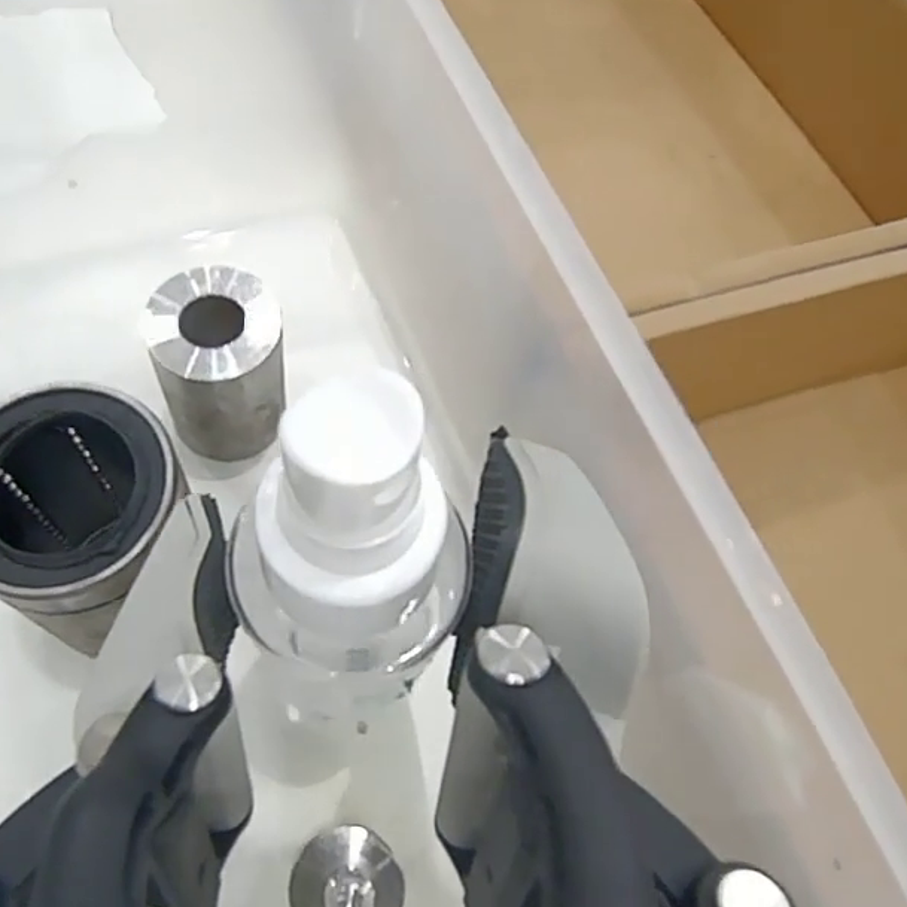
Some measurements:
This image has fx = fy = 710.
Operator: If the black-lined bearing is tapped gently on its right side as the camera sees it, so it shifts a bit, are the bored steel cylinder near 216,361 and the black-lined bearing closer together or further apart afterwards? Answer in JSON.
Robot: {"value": "further apart"}
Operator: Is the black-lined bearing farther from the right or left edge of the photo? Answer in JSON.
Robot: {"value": "right"}
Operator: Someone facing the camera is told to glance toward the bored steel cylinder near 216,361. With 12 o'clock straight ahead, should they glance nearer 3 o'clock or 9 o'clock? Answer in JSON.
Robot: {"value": "3 o'clock"}
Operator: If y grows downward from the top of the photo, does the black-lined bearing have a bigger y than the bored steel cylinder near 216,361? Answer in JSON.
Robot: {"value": "yes"}
